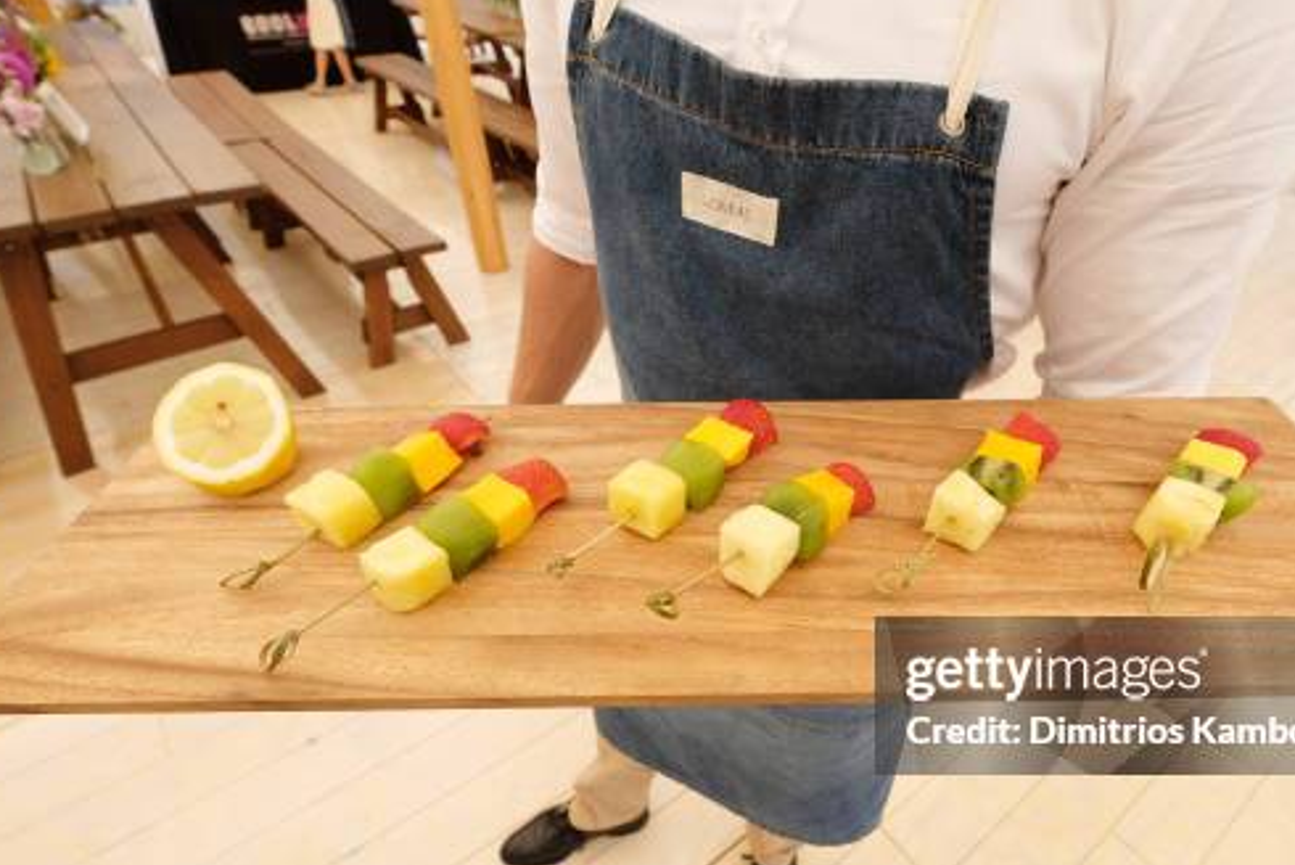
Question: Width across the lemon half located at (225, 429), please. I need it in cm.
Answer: 6.1 cm.

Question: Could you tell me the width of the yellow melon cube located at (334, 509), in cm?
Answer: 2.8 cm.

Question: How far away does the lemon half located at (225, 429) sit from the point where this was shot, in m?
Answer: 0.441 m.

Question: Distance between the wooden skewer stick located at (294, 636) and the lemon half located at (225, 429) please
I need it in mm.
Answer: 128 mm.

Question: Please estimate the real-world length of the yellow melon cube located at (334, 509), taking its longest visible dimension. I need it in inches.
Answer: 1.6 in.

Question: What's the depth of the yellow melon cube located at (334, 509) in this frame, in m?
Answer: 0.407 m.

